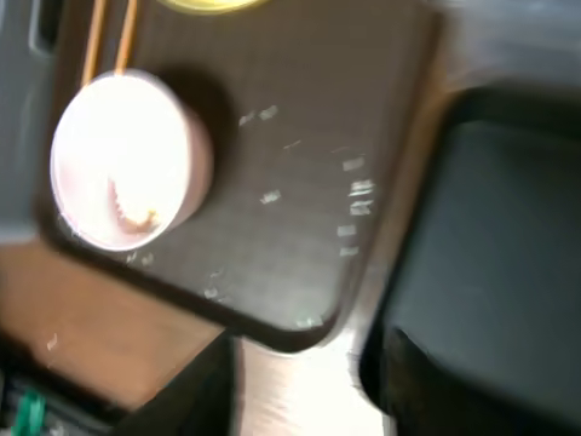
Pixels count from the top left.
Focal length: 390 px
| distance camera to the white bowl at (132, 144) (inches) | 11.9 |
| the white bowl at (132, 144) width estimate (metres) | 0.127 |
